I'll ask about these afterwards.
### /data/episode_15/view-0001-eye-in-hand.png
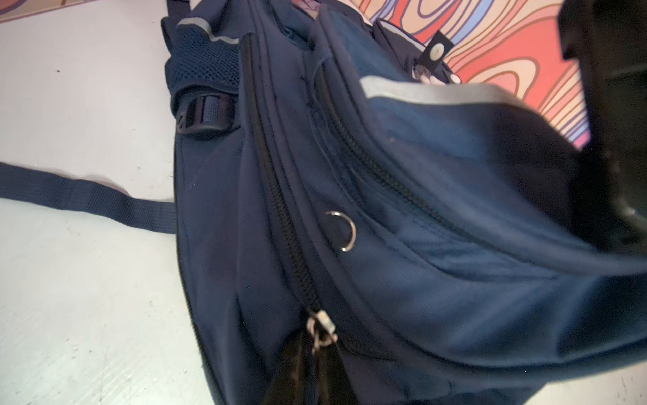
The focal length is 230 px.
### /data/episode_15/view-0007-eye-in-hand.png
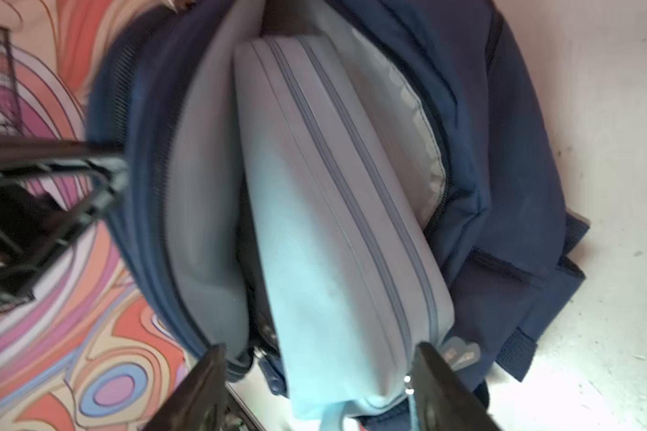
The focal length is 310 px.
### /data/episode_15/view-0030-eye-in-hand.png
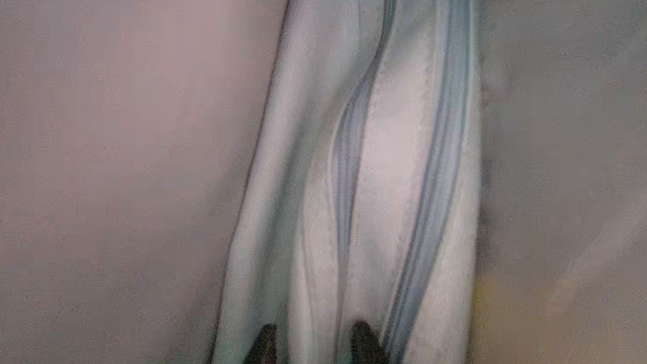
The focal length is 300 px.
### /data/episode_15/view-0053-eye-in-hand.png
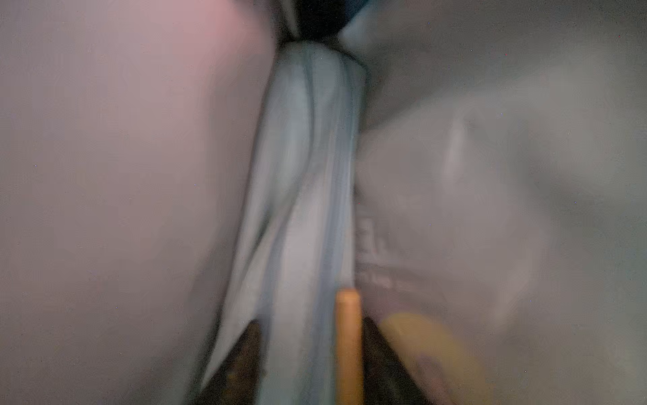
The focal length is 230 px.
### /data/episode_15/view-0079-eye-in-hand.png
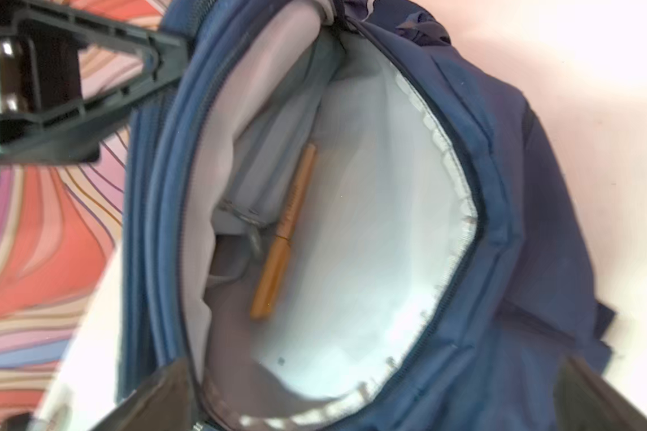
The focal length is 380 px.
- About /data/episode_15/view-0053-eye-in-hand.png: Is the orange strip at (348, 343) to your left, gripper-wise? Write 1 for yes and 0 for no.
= 0
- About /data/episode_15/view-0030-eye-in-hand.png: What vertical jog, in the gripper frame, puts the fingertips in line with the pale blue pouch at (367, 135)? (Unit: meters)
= up by 0.054
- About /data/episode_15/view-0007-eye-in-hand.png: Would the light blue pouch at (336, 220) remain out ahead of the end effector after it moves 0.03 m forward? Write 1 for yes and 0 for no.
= 1
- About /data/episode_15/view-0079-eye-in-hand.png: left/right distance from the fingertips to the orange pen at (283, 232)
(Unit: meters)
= left by 0.071
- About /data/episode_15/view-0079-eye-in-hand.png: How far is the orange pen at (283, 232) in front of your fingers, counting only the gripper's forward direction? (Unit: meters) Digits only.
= 0.191
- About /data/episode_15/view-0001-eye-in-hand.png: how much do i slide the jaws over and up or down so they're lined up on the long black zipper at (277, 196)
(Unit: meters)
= left by 0.014, up by 0.045
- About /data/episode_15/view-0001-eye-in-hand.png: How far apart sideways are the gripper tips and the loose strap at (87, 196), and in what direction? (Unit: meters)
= left by 0.174
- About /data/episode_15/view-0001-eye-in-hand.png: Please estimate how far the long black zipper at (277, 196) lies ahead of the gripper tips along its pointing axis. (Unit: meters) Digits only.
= 0.028
